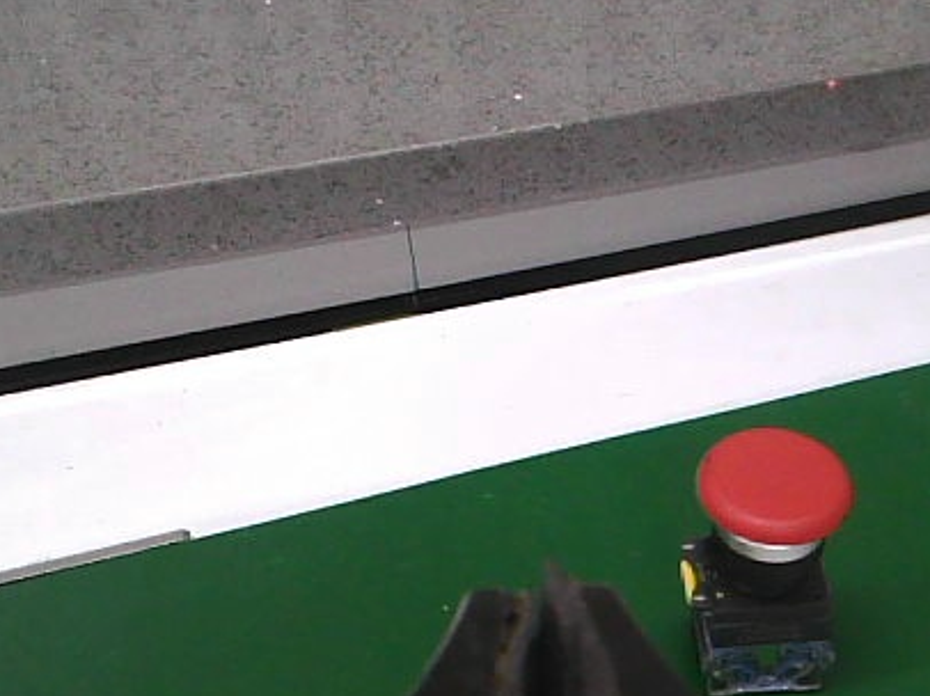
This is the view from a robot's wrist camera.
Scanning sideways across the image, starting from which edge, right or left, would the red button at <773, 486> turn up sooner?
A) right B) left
A)

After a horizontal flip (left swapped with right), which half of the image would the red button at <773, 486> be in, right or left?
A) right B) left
B)

